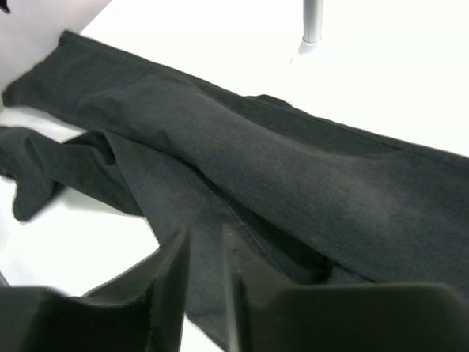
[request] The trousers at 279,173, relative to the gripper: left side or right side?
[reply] right
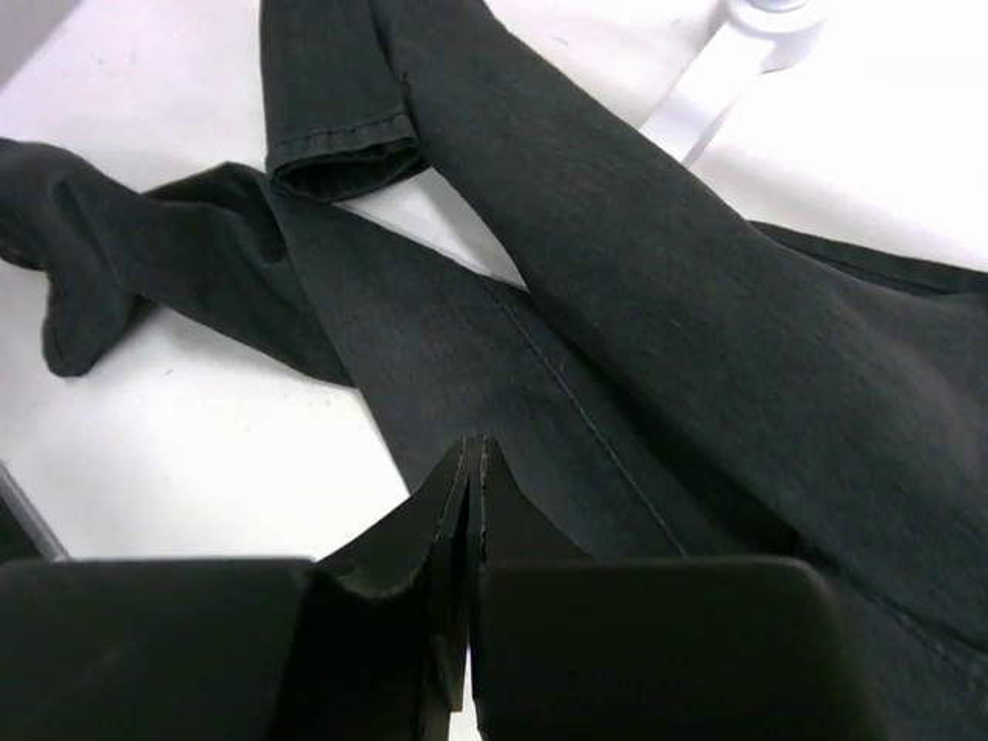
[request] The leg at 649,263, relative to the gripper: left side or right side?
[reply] right
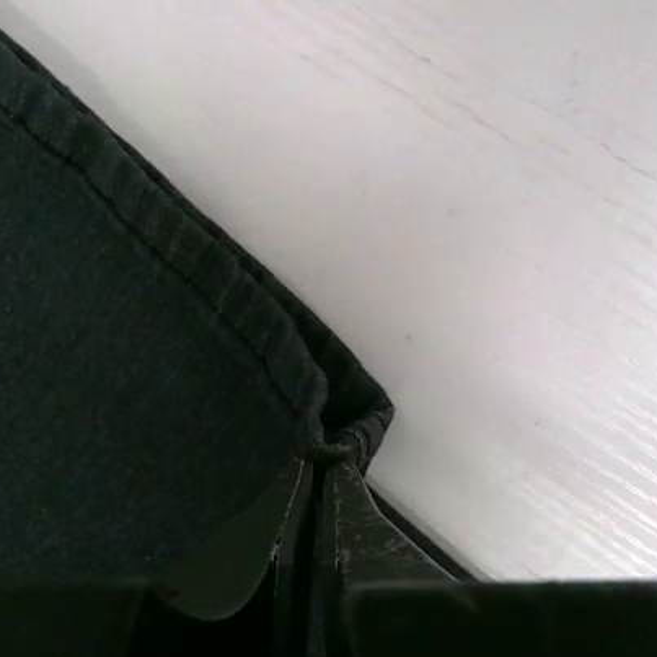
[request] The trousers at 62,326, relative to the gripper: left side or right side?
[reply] left
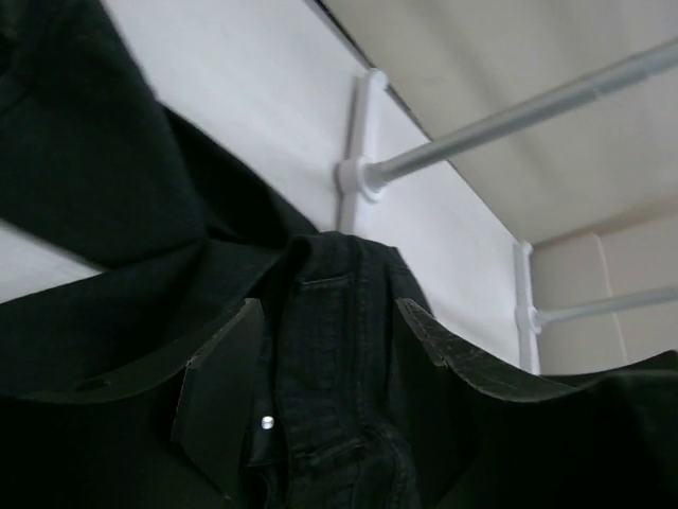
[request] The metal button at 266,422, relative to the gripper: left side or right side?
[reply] left
